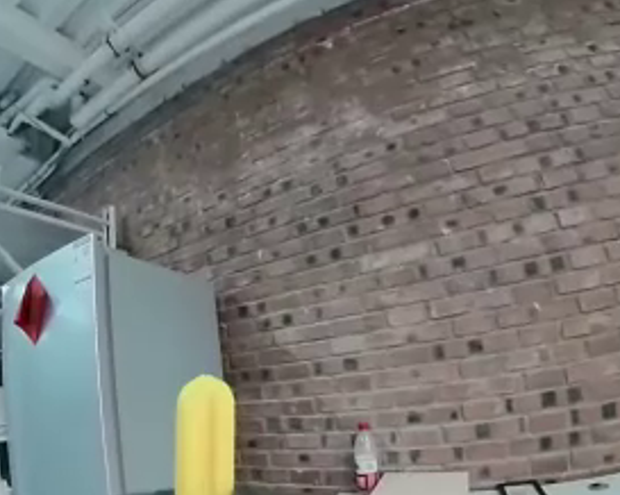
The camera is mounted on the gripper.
From the lens, the point at (514, 207) is about 3.4 feet away.
Going straight from the point at (285, 135) to the point at (105, 110) covers 3.0 feet.
Seen from the camera, the point at (300, 123) lies at a depth of 4.3 feet.
Of the point at (473, 98) and the point at (250, 76), the one sitting further away is the point at (250, 76).
Straight-line distance, the point at (300, 123) to the point at (514, 207): 2.5 feet.
The camera sees the point at (285, 135) at a depth of 4.4 feet.
